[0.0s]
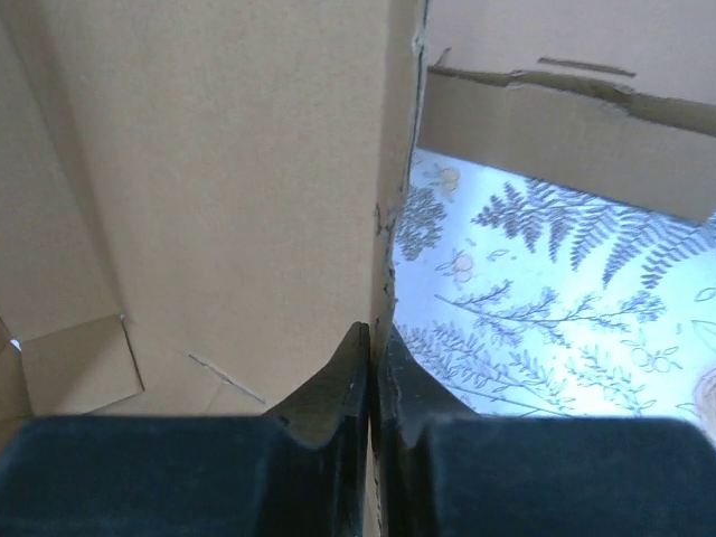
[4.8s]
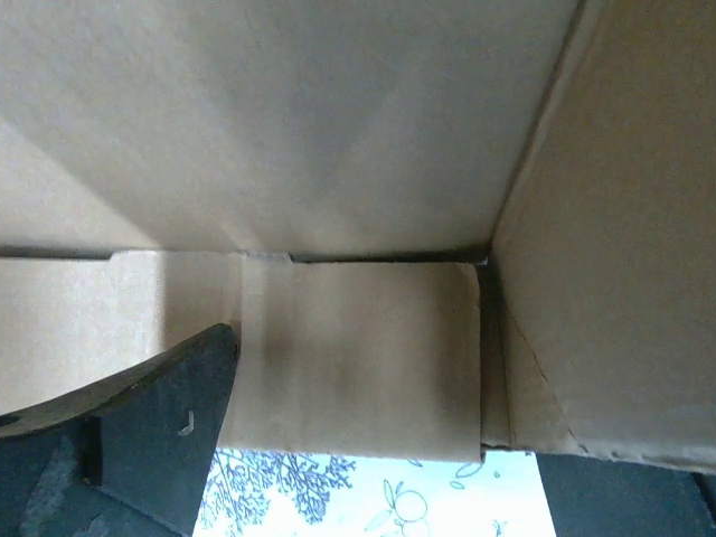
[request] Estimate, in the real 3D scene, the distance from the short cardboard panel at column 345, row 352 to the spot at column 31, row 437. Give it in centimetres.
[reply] 8.9
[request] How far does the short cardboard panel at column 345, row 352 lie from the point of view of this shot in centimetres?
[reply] 14.4
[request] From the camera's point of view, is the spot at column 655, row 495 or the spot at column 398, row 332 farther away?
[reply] spot at column 398, row 332
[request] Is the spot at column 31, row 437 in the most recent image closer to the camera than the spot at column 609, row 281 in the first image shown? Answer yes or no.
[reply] Yes
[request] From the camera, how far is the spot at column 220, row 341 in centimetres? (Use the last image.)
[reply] 13.7
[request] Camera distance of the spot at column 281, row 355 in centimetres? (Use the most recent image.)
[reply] 14.7
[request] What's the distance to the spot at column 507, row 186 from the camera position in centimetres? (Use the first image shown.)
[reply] 29.3
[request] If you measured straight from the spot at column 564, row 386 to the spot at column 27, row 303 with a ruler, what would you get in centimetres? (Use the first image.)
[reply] 29.3
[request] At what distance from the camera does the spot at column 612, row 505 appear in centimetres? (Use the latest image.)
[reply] 8.5
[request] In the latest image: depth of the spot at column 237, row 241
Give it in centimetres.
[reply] 14.3
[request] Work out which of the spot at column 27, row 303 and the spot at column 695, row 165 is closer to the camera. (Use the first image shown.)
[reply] spot at column 695, row 165
